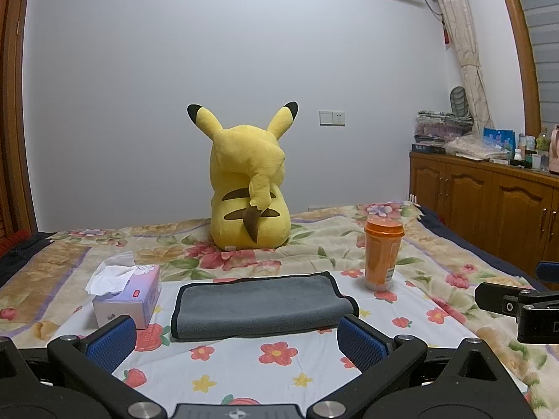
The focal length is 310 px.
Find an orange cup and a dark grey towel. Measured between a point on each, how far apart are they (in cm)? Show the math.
Orange cup: at (384, 232), depth ≈ 53.5 cm
Dark grey towel: at (255, 306), depth ≈ 52.2 cm
Difference in the image plane ≈ 27.1 cm
Depth difference = 53.5 - 52.2 = 1.3 cm
Total distance = sqrt(difference in the image plane^2 + depth difference^2) = sqrt(27.1^2 + 1.3^2) = 27.1 cm
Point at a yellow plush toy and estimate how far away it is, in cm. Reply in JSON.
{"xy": [251, 215], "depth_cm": 81.7}
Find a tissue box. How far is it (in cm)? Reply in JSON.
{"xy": [139, 297], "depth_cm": 47.9}
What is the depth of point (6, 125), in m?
0.74
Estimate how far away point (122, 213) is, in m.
1.83
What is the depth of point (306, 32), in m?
1.57
